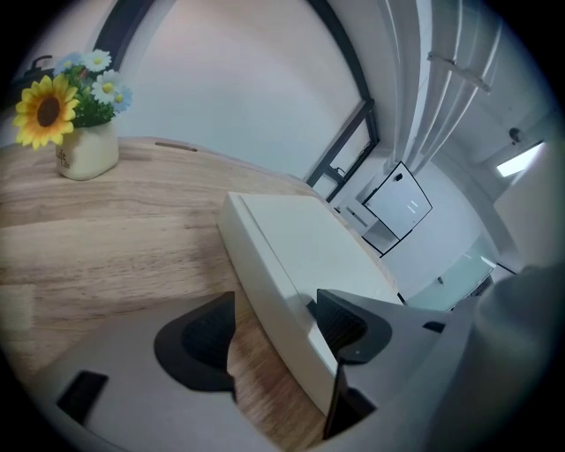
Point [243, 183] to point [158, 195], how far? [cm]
Close to 20.9 centimetres.
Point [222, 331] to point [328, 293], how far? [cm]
Close to 7.3 centimetres.
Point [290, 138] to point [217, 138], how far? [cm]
Close to 53.4 centimetres.
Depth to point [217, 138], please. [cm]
Roughly 60.2 centimetres from the viewpoint.
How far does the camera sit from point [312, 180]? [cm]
Looks like 141.2 centimetres.
